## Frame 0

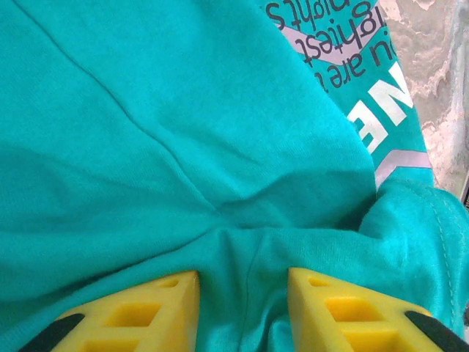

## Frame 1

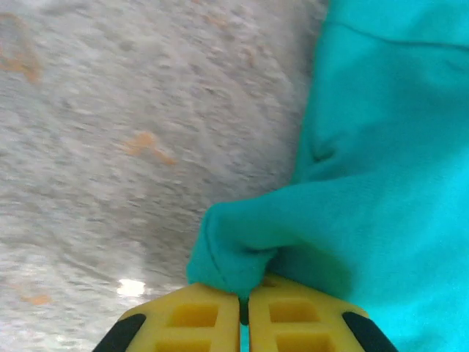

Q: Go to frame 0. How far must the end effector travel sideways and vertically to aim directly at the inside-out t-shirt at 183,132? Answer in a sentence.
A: Aiming the tool tip at the inside-out t-shirt at 183,132 without moving forward requires 0.7 inches to the left and 1.8 inches up.
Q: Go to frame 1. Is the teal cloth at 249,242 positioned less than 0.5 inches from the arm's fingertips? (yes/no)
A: No.
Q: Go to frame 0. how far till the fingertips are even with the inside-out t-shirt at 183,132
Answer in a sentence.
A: For the fingertips to be even with the inside-out t-shirt at 183,132, the arm must advance 0.6 inches.
